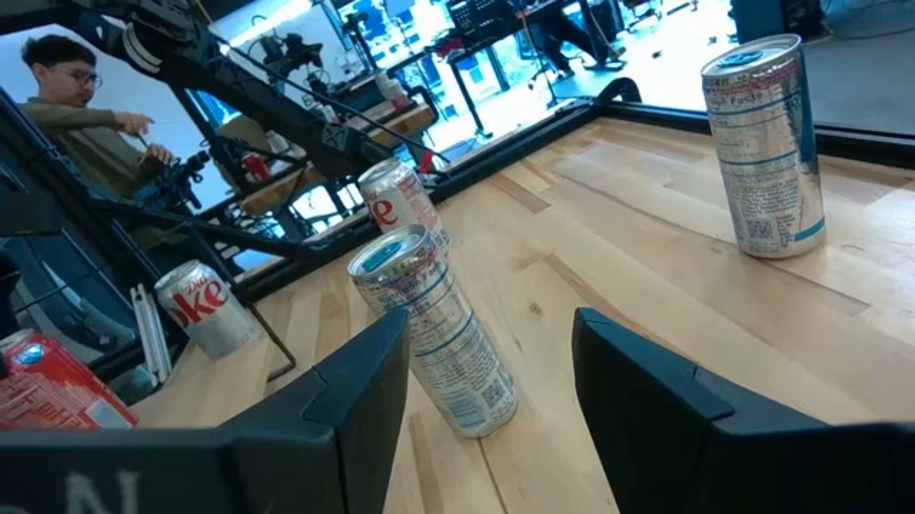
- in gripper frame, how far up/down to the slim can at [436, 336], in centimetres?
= down: 7.7
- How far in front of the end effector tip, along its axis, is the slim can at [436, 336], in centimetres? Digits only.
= 13.2
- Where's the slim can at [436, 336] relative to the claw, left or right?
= left
